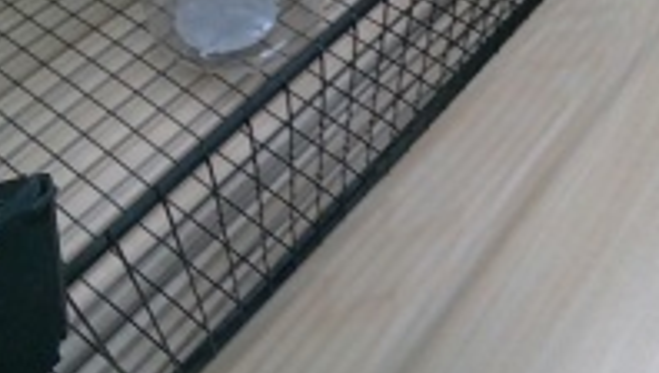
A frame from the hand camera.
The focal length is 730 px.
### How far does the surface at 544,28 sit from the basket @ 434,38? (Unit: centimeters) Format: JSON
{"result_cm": 5.1}

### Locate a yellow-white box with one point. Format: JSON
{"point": null}

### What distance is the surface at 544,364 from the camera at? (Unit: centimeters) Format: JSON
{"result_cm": 23.9}

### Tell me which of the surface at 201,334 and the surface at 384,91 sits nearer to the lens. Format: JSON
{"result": "surface at 201,334"}

